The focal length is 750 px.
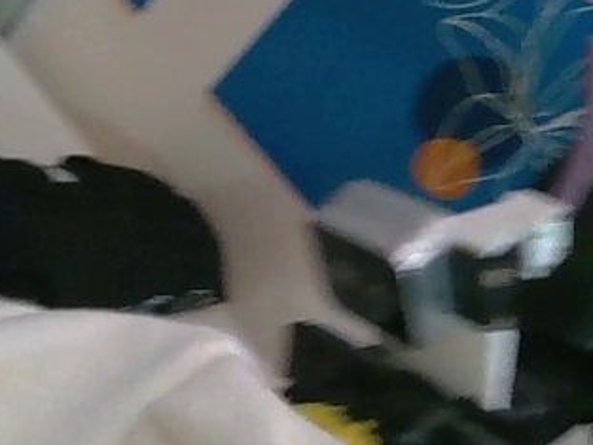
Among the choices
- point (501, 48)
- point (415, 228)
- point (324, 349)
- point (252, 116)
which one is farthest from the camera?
point (252, 116)

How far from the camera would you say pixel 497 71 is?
0.693m

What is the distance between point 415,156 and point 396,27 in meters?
0.123

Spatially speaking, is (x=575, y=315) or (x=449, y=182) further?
(x=449, y=182)

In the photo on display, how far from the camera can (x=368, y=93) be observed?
0.738 metres

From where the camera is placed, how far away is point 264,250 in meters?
0.804

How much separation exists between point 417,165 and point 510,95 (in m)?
0.108

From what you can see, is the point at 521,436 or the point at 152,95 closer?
the point at 521,436

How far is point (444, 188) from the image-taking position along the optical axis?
0.729 metres

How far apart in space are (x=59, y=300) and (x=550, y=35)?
475 mm

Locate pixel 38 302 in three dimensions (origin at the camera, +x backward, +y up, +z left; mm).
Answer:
(-544, -59, 189)

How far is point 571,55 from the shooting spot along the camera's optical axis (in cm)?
66.9

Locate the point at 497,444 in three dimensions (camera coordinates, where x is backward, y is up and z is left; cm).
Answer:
(-22.5, -6.8, -6.1)

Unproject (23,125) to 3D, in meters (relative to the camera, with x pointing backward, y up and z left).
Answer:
(-0.744, 0.096, 0.271)

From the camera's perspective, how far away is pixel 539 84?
0.683 meters

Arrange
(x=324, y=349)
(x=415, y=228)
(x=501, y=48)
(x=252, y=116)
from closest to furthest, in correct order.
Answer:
(x=415, y=228), (x=324, y=349), (x=501, y=48), (x=252, y=116)

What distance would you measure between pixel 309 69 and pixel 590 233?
522mm

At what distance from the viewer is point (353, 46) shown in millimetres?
734

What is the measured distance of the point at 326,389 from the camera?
24.9 centimetres

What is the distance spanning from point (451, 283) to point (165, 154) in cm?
64.3

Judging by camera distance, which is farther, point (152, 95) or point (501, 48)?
point (152, 95)

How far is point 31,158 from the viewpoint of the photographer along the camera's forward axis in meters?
0.717

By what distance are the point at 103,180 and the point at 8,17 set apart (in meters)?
0.267
